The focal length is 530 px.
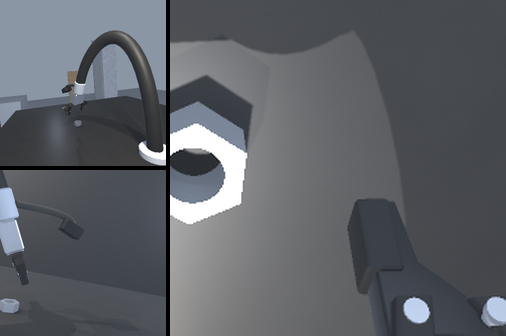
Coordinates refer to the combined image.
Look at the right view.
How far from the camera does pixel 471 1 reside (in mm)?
174

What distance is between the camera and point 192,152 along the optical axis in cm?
17.9

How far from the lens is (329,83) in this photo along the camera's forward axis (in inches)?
6.98

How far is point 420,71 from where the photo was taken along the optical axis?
0.18m

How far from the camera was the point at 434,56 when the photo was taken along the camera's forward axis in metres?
0.18

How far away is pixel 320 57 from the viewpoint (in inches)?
6.77

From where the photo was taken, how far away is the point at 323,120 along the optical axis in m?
0.18

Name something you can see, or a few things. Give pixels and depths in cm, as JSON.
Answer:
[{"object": "nut", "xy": [185, 188], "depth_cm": 17.6}]
